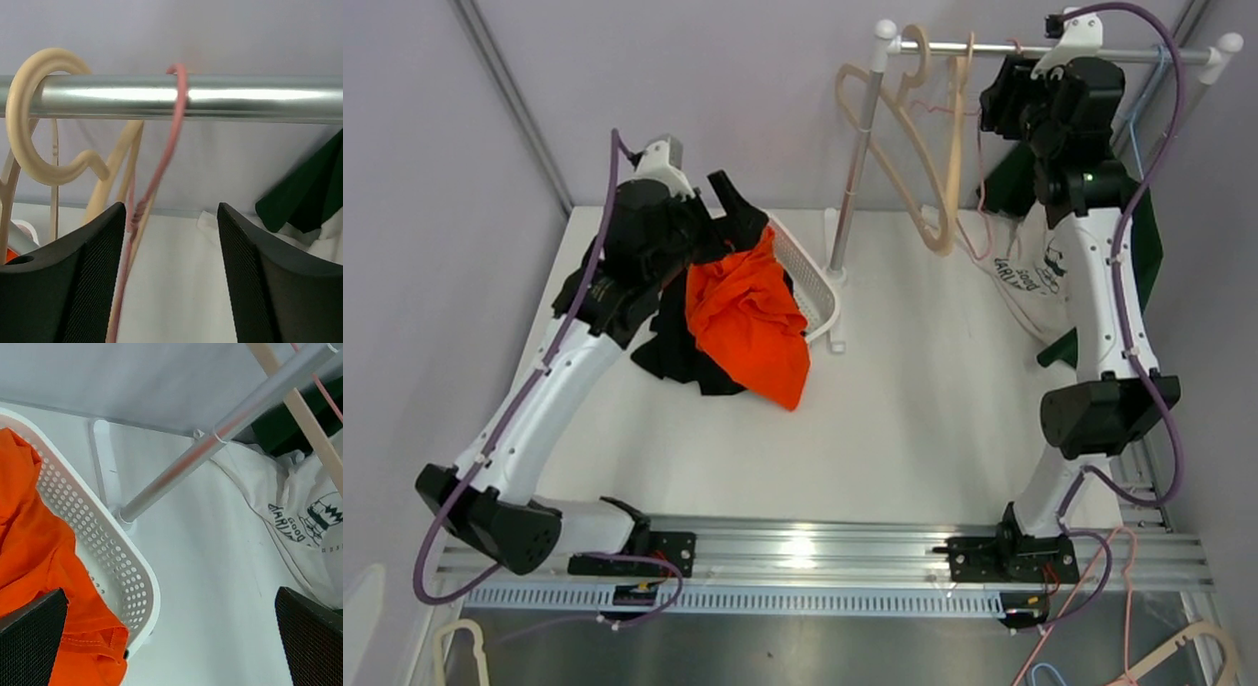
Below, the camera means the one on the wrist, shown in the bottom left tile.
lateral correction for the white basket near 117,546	left
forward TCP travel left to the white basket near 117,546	23.3 cm
